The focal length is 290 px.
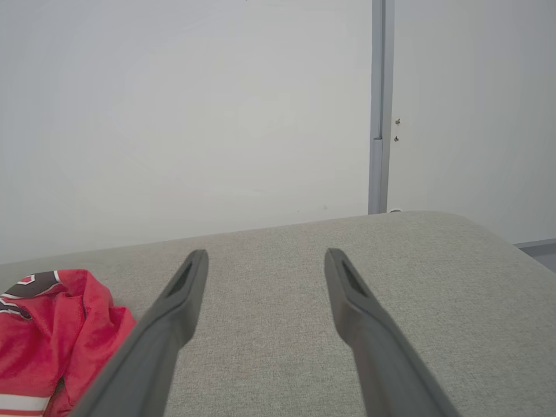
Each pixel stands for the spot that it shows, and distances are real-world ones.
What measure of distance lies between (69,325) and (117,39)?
1.671 feet

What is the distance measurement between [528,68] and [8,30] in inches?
42.74

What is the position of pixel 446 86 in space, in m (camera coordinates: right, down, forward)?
(0.379, -0.275, 0.666)

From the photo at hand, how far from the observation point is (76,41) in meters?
0.505

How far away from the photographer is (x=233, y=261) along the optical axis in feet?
1.335

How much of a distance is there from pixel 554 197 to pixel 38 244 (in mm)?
1353

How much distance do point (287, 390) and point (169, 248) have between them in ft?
1.030

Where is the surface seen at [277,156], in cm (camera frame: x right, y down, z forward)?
(-0.2, -11.4, 63.3)

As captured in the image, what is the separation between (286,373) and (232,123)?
48.1cm

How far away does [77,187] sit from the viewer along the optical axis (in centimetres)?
60.8

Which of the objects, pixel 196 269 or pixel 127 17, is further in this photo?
pixel 127 17

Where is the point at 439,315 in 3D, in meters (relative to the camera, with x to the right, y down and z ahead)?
(0.159, 0.106, 0.294)

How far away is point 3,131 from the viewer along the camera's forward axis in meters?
0.547

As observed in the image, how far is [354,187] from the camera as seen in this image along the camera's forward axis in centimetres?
67.9

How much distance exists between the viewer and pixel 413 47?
24.57 inches

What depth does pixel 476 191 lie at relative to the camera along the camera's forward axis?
30.92 inches

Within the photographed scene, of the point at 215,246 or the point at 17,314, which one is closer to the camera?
the point at 17,314

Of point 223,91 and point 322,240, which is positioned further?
point 223,91

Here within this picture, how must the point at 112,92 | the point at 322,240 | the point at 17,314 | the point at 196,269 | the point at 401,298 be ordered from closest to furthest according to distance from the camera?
the point at 196,269
the point at 17,314
the point at 401,298
the point at 322,240
the point at 112,92

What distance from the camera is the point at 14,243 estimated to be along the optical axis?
0.645m

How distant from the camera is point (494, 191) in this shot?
0.791m

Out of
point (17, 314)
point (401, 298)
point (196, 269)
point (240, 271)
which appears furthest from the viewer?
point (240, 271)

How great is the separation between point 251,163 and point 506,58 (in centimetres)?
61.5
